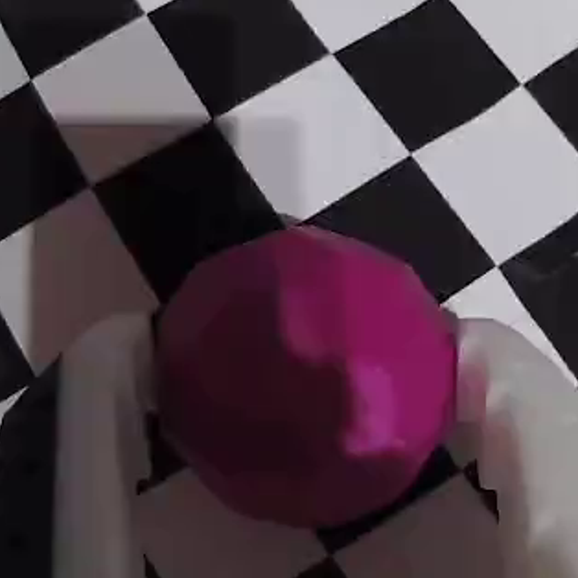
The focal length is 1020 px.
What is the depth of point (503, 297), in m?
0.14
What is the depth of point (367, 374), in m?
0.11
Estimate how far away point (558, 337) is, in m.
0.13
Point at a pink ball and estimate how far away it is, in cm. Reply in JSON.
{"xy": [306, 369], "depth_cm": 10.9}
